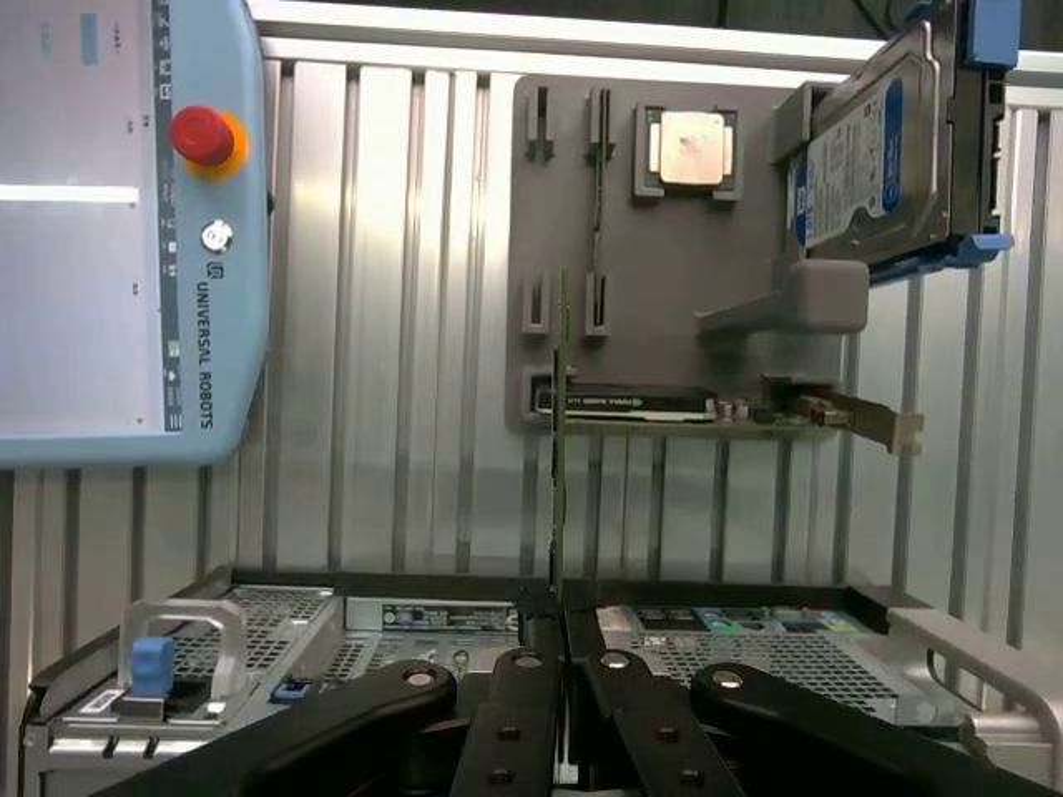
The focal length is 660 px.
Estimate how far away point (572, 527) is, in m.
0.41
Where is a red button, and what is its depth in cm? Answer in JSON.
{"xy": [201, 133], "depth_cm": 33.0}
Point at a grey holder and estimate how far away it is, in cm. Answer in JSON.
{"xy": [223, 615], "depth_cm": 26.5}
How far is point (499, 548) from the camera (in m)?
0.41
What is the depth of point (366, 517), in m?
0.40
